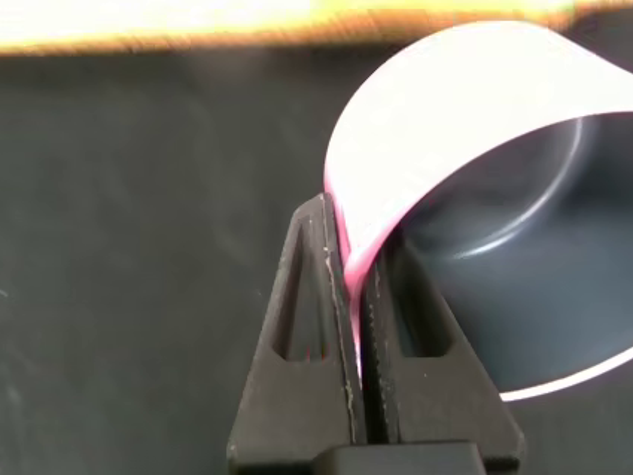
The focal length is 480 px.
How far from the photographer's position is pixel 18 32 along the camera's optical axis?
230mm

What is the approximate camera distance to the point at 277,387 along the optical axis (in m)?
0.072

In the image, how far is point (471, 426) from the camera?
2.68 inches

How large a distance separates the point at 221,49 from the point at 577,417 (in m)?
0.340

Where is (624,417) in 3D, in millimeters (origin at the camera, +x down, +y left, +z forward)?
(128, -220, 350)

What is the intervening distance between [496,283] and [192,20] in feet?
0.625

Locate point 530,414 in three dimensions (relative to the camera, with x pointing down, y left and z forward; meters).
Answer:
(0.122, -0.147, 0.336)

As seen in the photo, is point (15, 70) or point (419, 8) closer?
point (419, 8)

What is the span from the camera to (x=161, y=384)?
292 mm

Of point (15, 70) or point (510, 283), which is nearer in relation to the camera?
point (510, 283)

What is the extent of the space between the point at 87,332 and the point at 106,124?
122 millimetres

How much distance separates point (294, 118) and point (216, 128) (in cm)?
4.6

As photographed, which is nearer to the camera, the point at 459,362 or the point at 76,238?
the point at 459,362

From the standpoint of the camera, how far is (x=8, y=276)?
0.881ft

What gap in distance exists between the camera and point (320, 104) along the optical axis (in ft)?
0.931

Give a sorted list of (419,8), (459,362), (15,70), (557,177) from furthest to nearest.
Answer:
(15,70), (419,8), (557,177), (459,362)

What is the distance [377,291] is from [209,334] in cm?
22.6

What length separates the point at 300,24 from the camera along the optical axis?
0.839 feet

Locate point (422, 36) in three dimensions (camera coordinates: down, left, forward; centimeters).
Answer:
(-12.0, -6.3, 28.6)

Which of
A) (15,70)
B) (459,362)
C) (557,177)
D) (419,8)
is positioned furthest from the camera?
(15,70)

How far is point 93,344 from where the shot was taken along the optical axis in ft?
0.923

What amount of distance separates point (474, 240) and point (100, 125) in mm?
218

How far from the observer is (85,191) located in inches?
10.59
